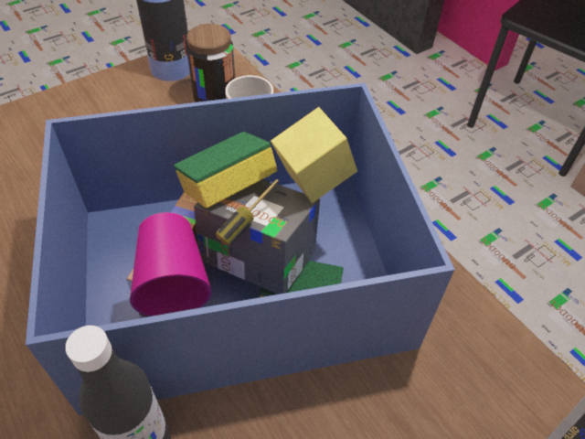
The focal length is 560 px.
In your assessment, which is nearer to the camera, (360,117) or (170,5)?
(360,117)

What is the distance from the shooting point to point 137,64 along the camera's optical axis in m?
1.024

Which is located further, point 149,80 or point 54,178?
point 149,80

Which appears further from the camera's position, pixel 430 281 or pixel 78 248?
pixel 78 248

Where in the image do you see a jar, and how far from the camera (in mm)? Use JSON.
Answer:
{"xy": [210, 61], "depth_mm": 869}

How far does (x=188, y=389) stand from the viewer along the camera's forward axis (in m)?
0.625

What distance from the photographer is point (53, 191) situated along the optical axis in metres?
0.629

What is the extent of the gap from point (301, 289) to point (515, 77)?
2012mm

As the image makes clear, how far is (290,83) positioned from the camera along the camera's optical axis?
231.1 centimetres

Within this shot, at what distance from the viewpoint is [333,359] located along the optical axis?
2.128 ft

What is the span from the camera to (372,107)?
0.699m

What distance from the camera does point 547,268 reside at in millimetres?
1751

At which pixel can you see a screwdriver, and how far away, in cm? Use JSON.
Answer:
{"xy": [239, 221], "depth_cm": 61.0}

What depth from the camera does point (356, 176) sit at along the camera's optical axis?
817 millimetres

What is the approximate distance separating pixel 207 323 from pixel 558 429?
0.381m

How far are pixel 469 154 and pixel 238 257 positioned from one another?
1.604 meters

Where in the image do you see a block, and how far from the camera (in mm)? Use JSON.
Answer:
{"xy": [315, 155], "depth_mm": 602}

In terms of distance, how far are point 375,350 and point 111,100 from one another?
623 mm

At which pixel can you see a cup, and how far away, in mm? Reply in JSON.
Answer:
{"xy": [166, 258], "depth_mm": 564}

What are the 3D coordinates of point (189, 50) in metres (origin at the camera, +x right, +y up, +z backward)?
(-0.161, 0.265, -0.875)

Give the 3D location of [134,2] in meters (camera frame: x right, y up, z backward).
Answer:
(-0.758, 1.043, -2.681)
